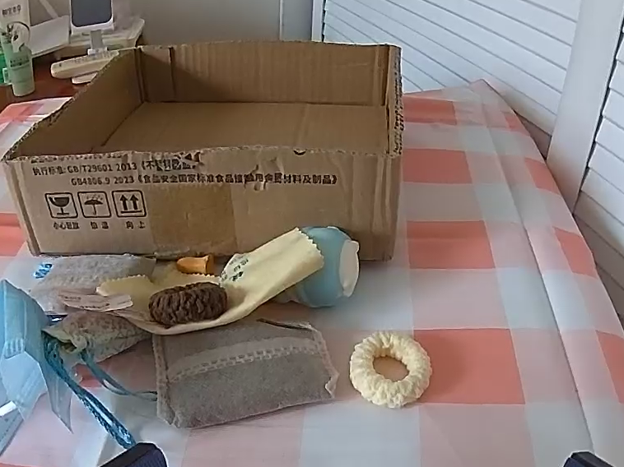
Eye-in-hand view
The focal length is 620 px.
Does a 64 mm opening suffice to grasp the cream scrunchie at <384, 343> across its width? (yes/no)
Yes
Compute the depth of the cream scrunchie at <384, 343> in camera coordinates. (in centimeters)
32.4 cm
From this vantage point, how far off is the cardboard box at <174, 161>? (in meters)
0.336 m
